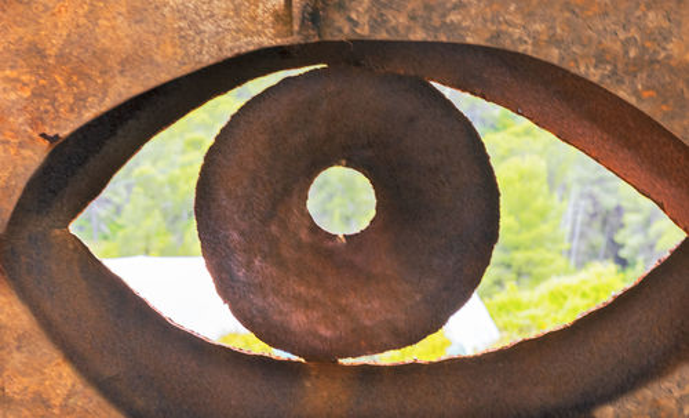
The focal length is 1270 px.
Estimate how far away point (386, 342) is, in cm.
35.0
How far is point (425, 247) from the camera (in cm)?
34.8
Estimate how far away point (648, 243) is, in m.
0.872
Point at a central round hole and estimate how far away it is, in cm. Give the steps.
Position in the image: (342, 200)
Opposite edges: (313, 181), (369, 222)
Size in the image = √((369 − 313)² + (222 − 181)²) = 69 px
True size ≈ 4.7 cm
Depth = focal length × true size / size in the image = 1270 × 4.7 / 69 = 86.5 cm
